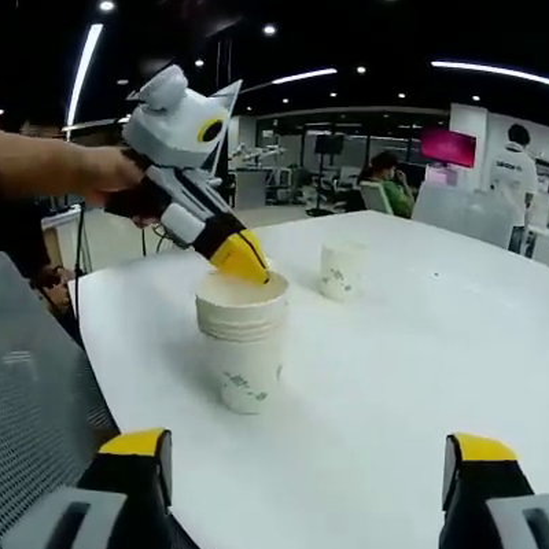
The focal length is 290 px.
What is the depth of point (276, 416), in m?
0.238
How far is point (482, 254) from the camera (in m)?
0.807
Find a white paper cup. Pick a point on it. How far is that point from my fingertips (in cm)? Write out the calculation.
Where the fingertips would meet: at (329, 414), depth ~ 12.8 cm
White paper cup: at (242, 314), depth ~ 19.1 cm
Ahead = object depth - fingertip depth = 19.1 - 12.8 = 6.3 cm
Right of the fingertips ~ -5.4 cm
Down from the fingertips ~ -4.3 cm
Total distance = sqrt(ahead**2 + right**2 + down**2) = sqrt(6.3**2 + (-5.4)**2 + (-4.3)**2) = 9.3 cm
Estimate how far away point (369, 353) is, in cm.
32.8
